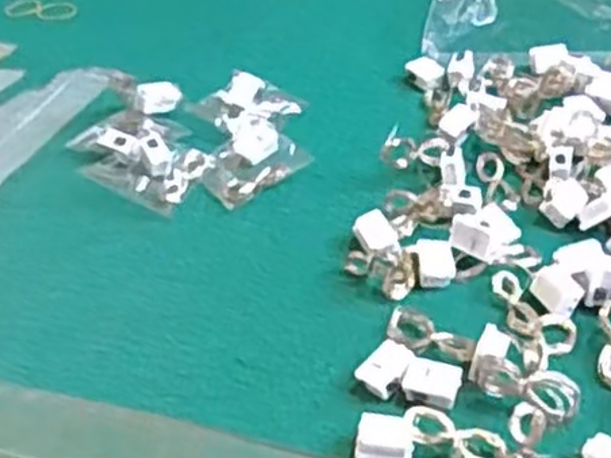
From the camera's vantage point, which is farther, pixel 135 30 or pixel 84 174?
pixel 135 30

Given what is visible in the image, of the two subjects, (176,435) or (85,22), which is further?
(85,22)

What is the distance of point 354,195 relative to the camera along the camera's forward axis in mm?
618

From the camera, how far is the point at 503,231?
1.792 feet

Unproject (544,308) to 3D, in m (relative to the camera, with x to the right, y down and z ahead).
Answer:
(0.130, 0.044, 0.501)

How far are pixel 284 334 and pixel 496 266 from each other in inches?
5.01

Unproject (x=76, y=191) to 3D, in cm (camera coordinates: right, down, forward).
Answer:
(-15.2, -2.6, 65.4)

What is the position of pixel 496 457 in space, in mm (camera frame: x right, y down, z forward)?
(92, 109, 444)

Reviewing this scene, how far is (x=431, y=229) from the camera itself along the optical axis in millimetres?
571

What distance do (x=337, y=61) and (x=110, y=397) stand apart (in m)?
0.34

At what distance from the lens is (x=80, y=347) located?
56.4 centimetres

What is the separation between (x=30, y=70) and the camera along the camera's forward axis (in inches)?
31.93

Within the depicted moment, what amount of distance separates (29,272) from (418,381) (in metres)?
0.27

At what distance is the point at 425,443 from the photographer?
0.45 metres

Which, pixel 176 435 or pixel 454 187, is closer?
pixel 176 435

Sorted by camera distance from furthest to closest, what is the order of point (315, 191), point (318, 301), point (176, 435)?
point (315, 191)
point (318, 301)
point (176, 435)

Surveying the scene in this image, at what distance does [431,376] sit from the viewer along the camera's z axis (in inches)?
18.86

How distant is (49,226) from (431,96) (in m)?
0.28

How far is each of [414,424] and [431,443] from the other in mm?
12

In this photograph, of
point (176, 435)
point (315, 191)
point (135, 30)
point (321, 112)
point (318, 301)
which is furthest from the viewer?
point (135, 30)

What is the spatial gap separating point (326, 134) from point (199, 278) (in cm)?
15.4

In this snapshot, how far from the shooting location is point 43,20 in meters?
0.89

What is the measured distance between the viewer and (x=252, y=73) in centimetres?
73.3
